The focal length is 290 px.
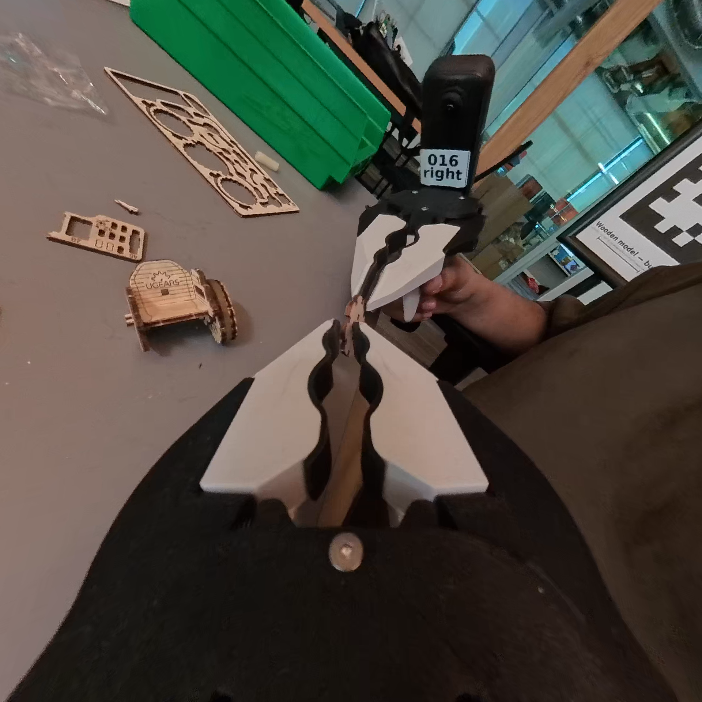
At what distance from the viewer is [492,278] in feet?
13.15

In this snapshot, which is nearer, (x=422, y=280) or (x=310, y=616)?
(x=310, y=616)

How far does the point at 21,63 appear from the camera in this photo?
0.620 ft

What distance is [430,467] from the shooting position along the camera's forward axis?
68 mm

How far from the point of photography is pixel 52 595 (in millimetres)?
90

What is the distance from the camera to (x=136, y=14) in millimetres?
319

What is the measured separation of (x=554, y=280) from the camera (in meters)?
4.20

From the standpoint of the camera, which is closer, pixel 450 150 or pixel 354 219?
pixel 450 150

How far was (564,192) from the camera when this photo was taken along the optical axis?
15.835ft

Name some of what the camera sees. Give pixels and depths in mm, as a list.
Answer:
- partly built wooden cart (178, 304): 154 mm
- worktop (95, 399): 123 mm
- small cut-out panel (100, 239): 160 mm
- emptied plywood sheet (201, 144): 276 mm

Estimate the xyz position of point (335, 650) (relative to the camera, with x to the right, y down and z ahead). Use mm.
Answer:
(-2, 41, 40)

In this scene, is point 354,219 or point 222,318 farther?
point 354,219

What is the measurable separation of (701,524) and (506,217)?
14.609 feet

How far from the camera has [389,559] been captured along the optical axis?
0.05 m

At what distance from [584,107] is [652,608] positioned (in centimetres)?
659.3

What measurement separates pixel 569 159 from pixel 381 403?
21.501 ft

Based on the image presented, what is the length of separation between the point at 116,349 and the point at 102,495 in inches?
2.53

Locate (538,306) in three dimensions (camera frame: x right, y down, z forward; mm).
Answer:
(231, -55, 362)
